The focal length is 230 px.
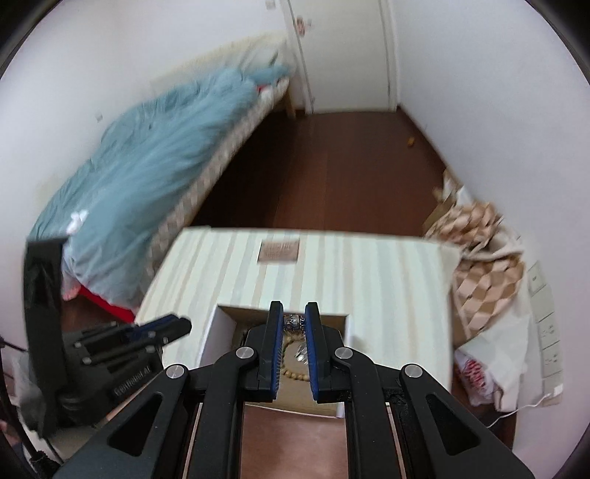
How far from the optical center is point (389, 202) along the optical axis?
3.435 feet

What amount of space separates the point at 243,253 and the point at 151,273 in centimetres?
27.8

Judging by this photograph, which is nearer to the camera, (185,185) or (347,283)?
(347,283)

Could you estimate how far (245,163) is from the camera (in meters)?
1.544

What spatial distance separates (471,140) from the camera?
70.3 cm

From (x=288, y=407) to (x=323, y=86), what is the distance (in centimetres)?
232.4

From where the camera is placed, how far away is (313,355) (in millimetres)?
81

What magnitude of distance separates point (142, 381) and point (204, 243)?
39.3 cm

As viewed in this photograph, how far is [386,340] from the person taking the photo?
28.1cm

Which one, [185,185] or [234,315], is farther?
[185,185]

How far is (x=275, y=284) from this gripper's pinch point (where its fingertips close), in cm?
24.6

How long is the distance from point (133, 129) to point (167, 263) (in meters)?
1.576

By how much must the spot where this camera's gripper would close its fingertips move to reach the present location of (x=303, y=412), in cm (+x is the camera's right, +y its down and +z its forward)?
(1.2, 17.3, 11.0)

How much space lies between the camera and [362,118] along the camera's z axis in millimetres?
1737

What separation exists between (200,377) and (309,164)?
4.737ft

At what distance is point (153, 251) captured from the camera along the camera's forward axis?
0.510 m

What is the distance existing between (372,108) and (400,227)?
5.268 feet

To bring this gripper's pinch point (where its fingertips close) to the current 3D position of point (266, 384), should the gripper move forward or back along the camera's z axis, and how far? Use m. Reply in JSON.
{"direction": "back", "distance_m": 0.064}

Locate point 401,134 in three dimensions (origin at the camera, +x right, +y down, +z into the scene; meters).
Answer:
(0.842, -0.902, 1.459)

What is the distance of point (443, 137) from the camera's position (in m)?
1.011

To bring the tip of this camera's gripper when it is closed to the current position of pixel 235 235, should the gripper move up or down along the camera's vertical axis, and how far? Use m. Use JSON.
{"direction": "up", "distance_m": 0.067}

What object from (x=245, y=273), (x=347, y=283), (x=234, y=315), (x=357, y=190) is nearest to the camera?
(x=234, y=315)

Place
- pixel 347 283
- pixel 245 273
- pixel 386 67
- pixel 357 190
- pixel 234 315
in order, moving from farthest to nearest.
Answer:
pixel 386 67 → pixel 357 190 → pixel 245 273 → pixel 347 283 → pixel 234 315

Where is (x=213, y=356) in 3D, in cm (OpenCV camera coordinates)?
(-10.7, 14.3, 26.9)

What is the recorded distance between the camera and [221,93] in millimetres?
1011

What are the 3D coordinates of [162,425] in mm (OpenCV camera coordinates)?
(-34, 45, 38)
